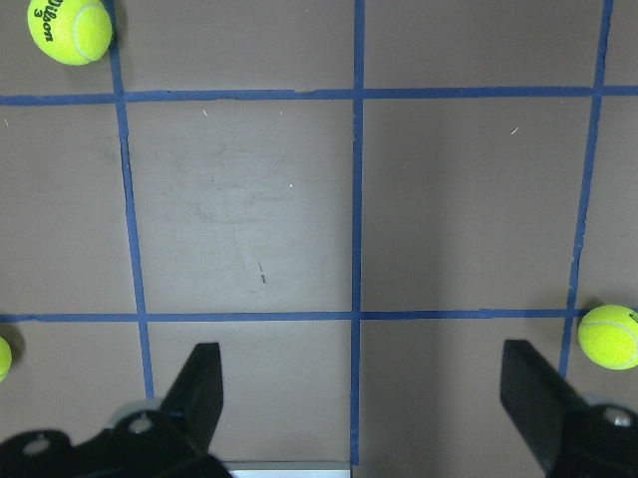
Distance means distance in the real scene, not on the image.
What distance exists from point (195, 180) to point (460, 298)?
1.025ft

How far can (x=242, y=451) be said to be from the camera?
0.563 metres

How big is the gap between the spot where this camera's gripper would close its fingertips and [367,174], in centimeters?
34.3

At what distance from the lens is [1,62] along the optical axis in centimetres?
45.7

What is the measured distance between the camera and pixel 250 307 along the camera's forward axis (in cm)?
51.9

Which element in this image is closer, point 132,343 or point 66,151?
point 66,151

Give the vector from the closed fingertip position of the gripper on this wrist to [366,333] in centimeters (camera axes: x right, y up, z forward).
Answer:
(3.3, -7.0, 36.7)

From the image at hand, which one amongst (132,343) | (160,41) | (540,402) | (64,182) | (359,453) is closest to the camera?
(540,402)

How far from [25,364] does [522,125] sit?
0.609 m

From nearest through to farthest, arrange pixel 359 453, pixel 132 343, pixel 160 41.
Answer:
1. pixel 160 41
2. pixel 132 343
3. pixel 359 453

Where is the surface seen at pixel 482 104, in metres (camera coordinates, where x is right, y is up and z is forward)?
(0.156, 0.134, 0.468)

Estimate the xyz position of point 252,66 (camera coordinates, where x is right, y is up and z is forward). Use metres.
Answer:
(-0.073, 0.169, 0.459)

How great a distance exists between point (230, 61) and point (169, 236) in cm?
19.2

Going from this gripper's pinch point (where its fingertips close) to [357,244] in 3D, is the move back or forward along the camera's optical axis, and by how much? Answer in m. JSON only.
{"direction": "forward", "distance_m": 0.343}

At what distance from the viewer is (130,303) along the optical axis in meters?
0.518

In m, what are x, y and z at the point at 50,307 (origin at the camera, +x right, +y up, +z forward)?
(-0.309, -0.078, 0.519)

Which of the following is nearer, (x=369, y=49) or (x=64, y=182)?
(x=369, y=49)

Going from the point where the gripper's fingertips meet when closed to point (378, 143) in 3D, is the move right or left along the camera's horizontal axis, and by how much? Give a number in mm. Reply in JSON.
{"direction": "right", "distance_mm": 41}

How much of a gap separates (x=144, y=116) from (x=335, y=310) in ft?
0.938

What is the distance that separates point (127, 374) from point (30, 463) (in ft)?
1.637

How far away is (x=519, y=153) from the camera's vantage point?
480mm

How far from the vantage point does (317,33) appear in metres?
0.452

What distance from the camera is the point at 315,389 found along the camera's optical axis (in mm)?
543

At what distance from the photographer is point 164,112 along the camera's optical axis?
1.539ft

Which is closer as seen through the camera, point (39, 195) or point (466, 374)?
point (39, 195)

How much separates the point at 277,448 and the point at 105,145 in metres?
0.396

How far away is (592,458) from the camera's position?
3.19 inches
